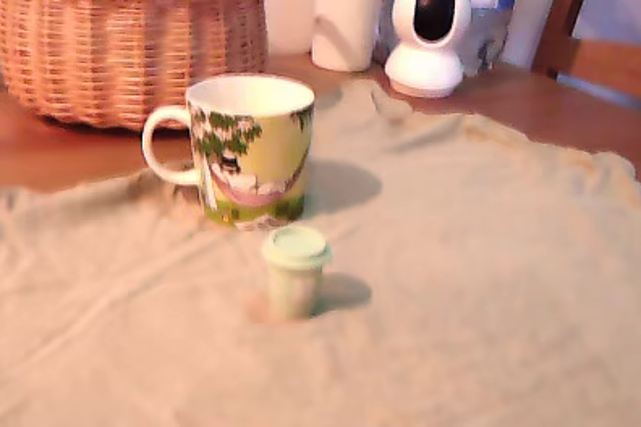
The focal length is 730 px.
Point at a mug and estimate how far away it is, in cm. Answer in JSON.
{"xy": [250, 120], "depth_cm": 43.3}
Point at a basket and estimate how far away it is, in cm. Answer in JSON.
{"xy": [96, 54], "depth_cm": 55.0}
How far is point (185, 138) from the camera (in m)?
0.61
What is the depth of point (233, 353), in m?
0.36
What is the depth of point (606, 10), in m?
1.03
